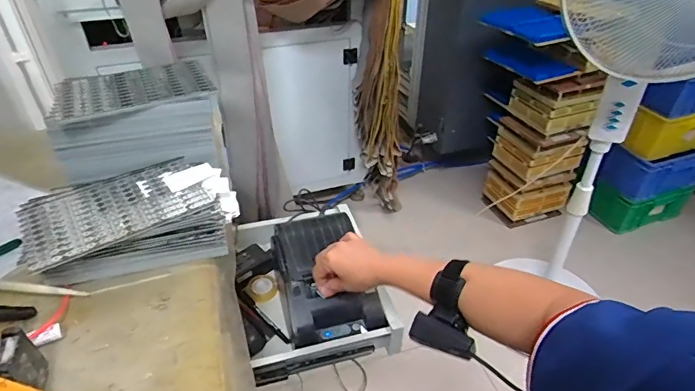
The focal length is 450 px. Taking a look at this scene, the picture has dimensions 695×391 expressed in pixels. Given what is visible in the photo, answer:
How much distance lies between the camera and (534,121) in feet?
4.642

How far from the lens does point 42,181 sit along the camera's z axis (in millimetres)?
771

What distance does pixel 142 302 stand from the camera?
1.594 feet

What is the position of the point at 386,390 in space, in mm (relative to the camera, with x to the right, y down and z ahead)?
(99, 492, 1136)

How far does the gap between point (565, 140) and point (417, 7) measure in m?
0.740

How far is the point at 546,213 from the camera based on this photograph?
1.708m

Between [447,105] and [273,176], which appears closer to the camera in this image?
[273,176]

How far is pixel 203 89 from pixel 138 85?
0.093m

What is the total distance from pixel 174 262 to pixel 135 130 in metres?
0.193

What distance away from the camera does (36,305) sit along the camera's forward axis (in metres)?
0.475

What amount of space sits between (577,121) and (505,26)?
0.412 m

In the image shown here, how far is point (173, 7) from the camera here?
3.221 feet

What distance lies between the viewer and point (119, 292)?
1.625 feet

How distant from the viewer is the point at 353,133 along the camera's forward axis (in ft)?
5.384

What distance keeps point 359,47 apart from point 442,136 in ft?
1.857

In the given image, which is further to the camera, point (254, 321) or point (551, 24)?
point (551, 24)

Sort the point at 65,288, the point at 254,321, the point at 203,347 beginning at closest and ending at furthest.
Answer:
the point at 203,347 → the point at 65,288 → the point at 254,321

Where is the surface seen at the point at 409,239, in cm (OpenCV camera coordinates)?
(23.1, 16.5, 168.9)

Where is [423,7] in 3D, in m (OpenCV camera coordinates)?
(0.285, -0.702, 1.683)

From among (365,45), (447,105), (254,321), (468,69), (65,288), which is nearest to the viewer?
(65,288)

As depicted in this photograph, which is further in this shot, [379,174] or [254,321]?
[379,174]

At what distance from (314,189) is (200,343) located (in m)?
1.404

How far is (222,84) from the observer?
111.5 cm
